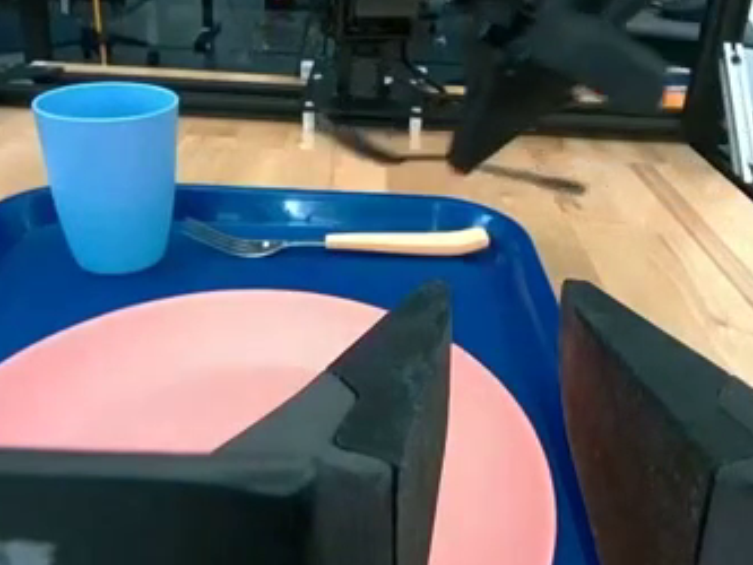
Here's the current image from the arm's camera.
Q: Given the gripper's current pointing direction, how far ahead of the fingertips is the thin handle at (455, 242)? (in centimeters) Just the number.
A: 36.2
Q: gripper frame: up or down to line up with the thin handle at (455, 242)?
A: down
